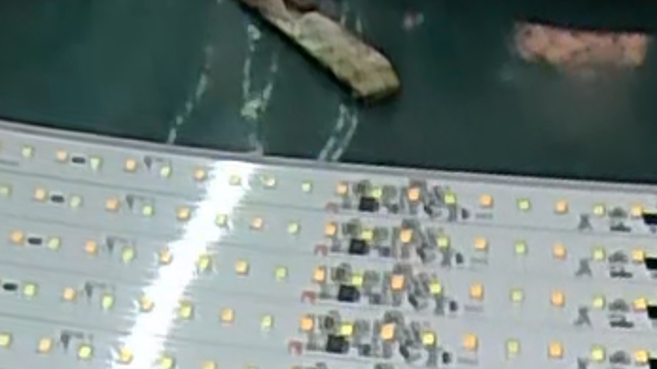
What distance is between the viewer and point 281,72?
38.0cm

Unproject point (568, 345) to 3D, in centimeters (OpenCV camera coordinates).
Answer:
(5.7, 3.8, 27.9)

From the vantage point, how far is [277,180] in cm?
33.0

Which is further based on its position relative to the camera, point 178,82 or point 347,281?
point 178,82

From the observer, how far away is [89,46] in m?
0.406

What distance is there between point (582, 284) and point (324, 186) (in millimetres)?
77

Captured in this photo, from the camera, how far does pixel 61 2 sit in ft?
1.376

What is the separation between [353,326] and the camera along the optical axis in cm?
28.8

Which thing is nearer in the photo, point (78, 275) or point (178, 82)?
point (78, 275)

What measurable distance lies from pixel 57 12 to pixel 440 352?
208mm

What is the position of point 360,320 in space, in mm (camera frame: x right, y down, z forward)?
(8, 33, 289)

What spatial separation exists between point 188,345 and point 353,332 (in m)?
0.040

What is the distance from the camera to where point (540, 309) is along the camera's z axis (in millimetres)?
290

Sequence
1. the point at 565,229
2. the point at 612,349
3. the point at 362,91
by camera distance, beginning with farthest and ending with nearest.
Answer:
the point at 362,91
the point at 565,229
the point at 612,349

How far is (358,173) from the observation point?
334 mm

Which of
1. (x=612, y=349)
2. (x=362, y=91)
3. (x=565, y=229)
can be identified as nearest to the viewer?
(x=612, y=349)

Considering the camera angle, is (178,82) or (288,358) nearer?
(288,358)

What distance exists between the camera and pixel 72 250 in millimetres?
311

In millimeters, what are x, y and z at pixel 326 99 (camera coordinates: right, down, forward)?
(-1, -27, 371)

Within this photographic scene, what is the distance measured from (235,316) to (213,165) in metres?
0.062

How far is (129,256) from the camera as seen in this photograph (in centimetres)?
31.2

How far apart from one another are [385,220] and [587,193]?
56 millimetres
